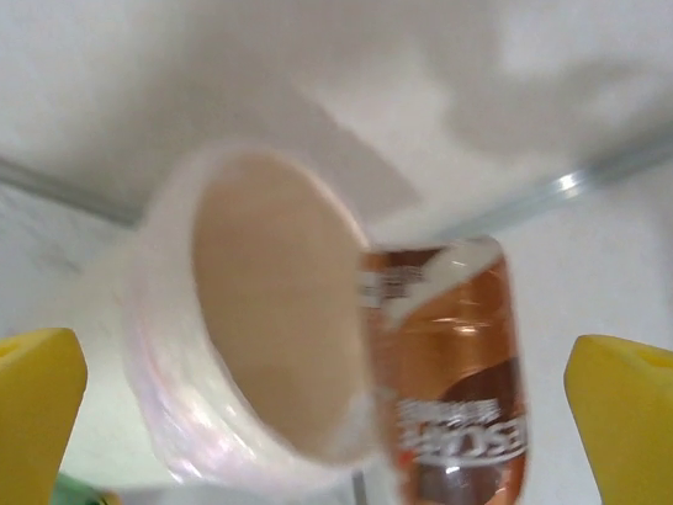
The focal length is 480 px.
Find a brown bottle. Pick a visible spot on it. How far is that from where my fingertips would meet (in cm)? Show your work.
Where the fingertips would meet: at (324, 357), depth ≈ 9.5 cm
Brown bottle: at (438, 302), depth ≈ 17.1 cm
Forward = object depth - fingertip depth = 17.1 - 9.5 = 7.6 cm
Right of the fingertips ≈ 4.1 cm
Down from the fingertips ≈ 0.4 cm
Total distance = sqrt(forward^2 + right^2 + down^2) = sqrt(7.6^2 + 4.1^2 + 0.4^2) = 8.6 cm
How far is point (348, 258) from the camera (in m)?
0.512
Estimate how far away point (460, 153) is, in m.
0.672
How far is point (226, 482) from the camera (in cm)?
31.8
